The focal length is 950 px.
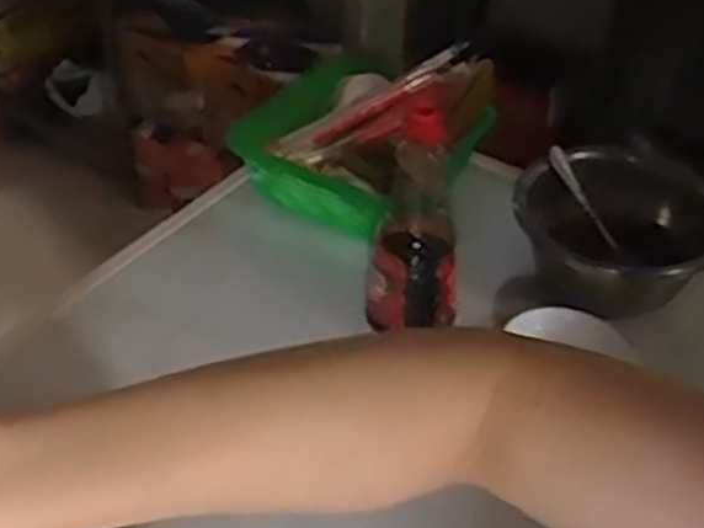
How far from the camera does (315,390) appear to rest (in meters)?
0.363

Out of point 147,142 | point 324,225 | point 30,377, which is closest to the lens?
point 30,377

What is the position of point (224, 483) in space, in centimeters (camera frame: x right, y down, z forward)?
(-4.9, 8.4, 36.3)

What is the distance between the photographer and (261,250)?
0.884 meters

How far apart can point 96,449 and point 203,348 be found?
0.443 m

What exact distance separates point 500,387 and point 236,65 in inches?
70.43

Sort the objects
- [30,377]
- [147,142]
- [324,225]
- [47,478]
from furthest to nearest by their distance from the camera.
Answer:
[147,142] → [324,225] → [30,377] → [47,478]

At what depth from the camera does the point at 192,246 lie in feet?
2.797

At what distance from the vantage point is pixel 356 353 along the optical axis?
37.5 cm

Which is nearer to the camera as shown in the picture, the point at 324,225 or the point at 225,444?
the point at 225,444

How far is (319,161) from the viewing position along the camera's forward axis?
0.894m

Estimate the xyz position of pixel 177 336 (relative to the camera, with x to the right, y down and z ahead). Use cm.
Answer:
(-14.5, 6.0, 78.6)

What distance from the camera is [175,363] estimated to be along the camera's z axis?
2.545 ft

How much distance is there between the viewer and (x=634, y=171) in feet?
2.824

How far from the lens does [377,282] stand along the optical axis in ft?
2.456

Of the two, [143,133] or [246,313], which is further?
[143,133]

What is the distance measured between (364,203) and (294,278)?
0.307ft

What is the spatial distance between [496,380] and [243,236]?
1.802ft

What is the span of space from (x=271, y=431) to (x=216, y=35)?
1874mm

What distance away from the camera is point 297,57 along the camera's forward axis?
7.172ft

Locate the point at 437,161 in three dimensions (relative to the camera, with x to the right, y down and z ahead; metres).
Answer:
(0.062, -0.074, 0.692)

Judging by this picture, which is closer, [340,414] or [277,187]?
[340,414]
